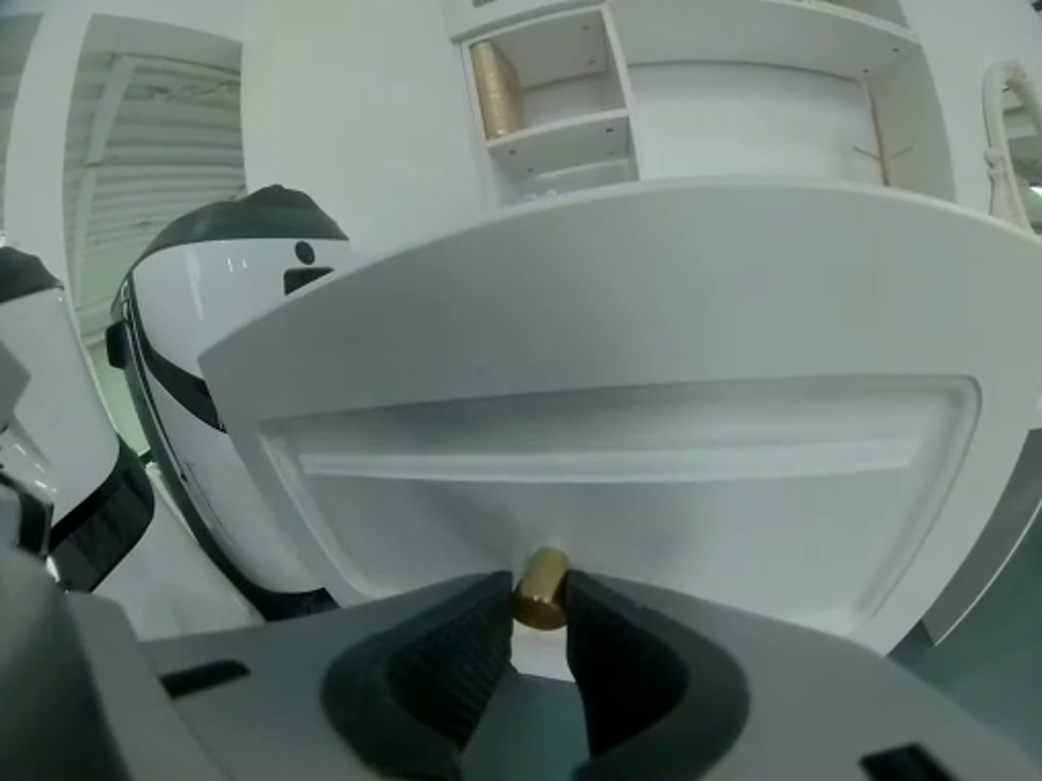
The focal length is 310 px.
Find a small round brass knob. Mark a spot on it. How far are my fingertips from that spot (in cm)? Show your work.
Where the fingertips would meet: pixel (521, 570), depth ≈ 10.7 cm
Small round brass knob: pixel (541, 584), depth ≈ 8.9 cm
Ahead = object depth - fingertip depth = 8.9 - 10.7 = -1.8 cm
Right of the fingertips ≈ 0.7 cm
Down from the fingertips ≈ -0.4 cm
Straight-line distance = √(ahead² + right² + down²) = √((-1.8)² + 0.7² + (-0.4)²) = 2.0 cm
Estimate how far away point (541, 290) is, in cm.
6.5
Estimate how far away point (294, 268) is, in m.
0.505
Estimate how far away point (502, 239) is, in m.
0.061
